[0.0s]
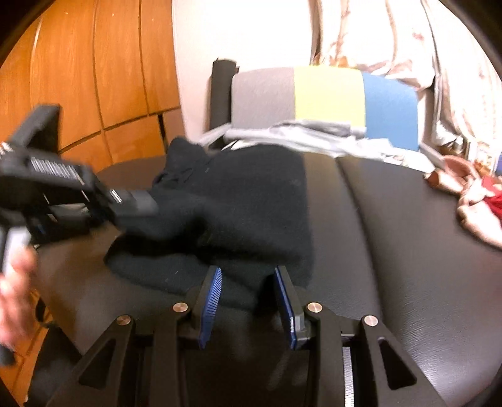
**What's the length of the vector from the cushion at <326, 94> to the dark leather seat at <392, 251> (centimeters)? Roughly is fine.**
97 cm

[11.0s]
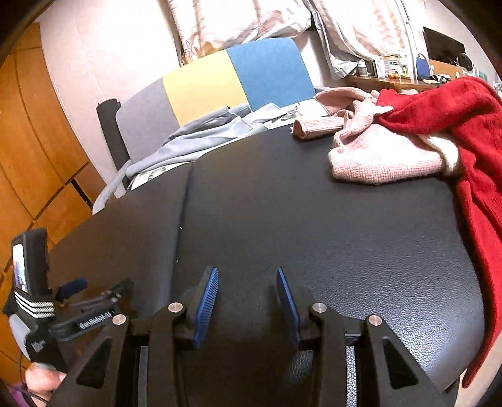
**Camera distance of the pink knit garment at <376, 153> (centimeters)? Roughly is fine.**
20 cm

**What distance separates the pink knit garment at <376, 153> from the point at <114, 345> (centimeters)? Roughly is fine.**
29 cm

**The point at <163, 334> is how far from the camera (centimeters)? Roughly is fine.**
6 cm

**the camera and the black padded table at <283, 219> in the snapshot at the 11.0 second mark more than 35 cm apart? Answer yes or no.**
no

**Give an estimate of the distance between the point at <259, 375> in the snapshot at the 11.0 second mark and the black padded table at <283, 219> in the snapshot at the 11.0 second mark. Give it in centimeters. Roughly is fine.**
16 cm

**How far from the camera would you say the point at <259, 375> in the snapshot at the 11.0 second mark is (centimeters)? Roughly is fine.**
11 cm

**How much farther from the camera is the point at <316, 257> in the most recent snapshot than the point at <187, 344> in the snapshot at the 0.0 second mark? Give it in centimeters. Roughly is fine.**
10 cm

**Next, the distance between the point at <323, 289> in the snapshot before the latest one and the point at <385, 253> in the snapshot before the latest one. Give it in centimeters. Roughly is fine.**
9 cm

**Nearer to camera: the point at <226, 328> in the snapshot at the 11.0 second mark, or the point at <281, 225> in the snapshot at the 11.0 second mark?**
the point at <226, 328> in the snapshot at the 11.0 second mark

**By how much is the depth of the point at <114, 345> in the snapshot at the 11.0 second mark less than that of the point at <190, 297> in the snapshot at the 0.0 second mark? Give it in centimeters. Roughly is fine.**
4 cm

